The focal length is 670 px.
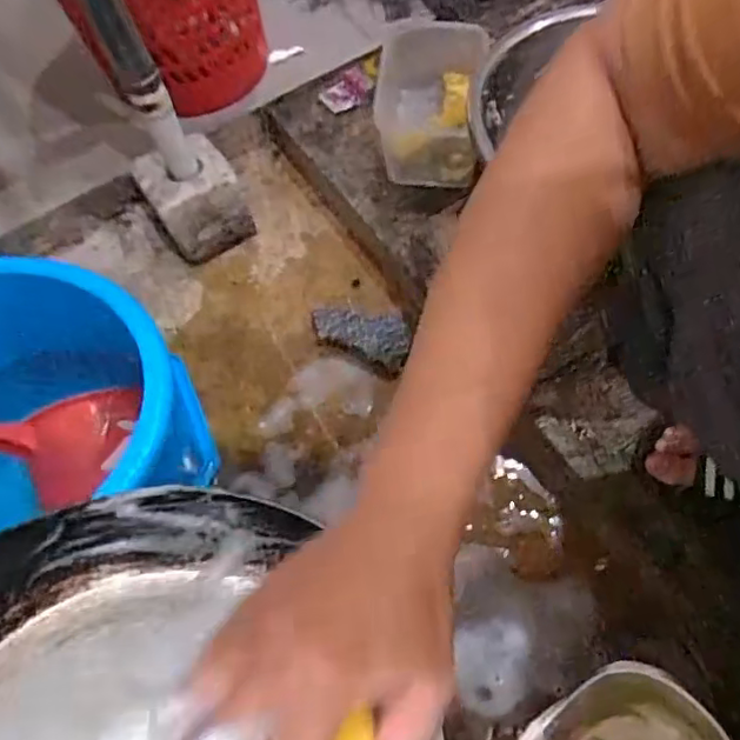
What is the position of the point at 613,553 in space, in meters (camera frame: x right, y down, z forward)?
(0.252, 0.190, 0.656)

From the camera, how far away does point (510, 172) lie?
1.035ft

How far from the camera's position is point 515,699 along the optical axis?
0.626m

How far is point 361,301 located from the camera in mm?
896

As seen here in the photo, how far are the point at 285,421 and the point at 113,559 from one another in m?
0.432

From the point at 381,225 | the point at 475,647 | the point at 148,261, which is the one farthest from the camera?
the point at 148,261

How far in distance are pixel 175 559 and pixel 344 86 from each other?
735mm

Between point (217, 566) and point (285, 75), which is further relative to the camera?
point (285, 75)

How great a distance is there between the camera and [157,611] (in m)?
0.379

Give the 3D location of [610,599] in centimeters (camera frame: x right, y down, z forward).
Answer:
(24.5, 23.5, 64.5)

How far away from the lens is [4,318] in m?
0.670

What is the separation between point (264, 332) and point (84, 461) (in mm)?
253

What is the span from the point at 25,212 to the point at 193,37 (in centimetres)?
30.6

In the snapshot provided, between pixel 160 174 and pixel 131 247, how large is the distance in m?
0.122

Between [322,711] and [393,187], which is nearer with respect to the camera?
[322,711]

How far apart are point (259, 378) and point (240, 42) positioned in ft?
1.441

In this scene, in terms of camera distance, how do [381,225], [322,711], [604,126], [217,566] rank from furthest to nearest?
[381,225]
[217,566]
[604,126]
[322,711]

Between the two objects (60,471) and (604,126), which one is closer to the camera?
(604,126)

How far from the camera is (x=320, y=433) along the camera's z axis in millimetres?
806

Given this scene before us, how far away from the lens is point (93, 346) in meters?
0.720

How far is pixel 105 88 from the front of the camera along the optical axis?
3.139 ft

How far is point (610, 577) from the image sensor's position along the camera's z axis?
65.2cm

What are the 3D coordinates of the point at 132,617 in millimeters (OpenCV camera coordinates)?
(-123, 132, 375)
